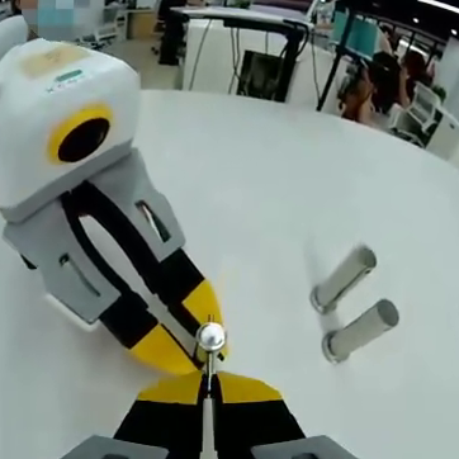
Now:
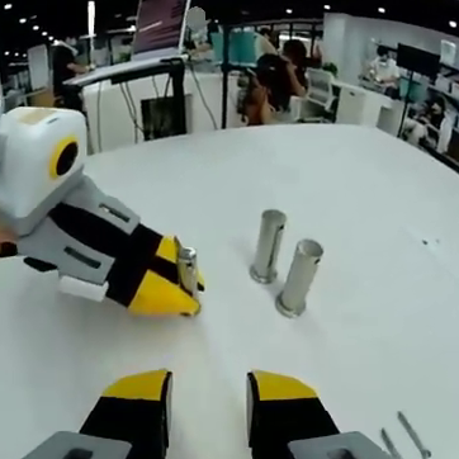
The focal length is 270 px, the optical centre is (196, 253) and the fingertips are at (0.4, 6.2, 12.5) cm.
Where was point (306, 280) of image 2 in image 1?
[367, 337]
